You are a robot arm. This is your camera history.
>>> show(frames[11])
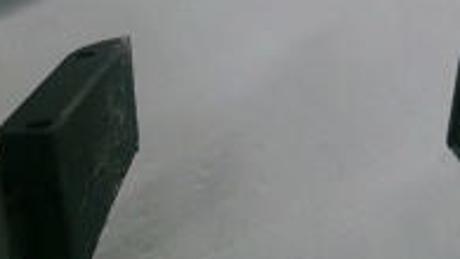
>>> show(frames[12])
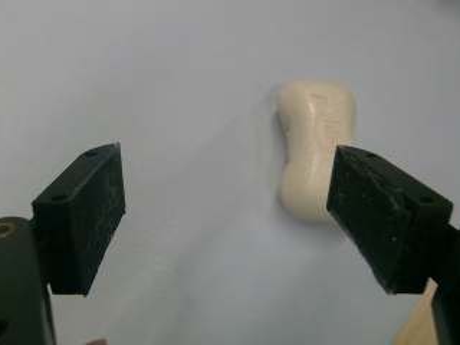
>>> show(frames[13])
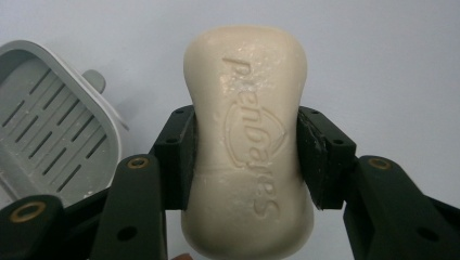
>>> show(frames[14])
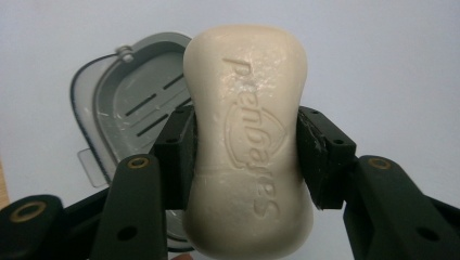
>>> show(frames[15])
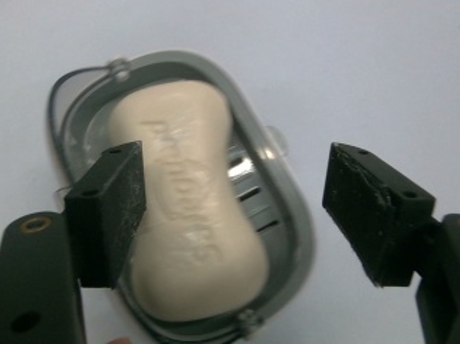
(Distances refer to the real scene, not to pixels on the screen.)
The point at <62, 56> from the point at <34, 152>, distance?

Roughly 0.061 m

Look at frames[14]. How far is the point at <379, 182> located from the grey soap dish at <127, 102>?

Roughly 0.146 m

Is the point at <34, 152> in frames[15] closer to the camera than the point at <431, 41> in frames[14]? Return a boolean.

True

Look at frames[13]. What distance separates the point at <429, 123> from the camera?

Roughly 0.207 m

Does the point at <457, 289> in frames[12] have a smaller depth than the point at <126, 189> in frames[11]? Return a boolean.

True

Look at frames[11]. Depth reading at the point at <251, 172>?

Roughly 0.146 m

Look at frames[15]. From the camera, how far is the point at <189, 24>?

Roughly 0.199 m

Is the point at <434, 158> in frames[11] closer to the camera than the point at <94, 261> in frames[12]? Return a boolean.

False

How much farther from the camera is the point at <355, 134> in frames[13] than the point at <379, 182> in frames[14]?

0.139 m

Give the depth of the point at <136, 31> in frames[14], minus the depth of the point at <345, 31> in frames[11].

0.027 m

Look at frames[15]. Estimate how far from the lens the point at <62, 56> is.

Roughly 0.181 m

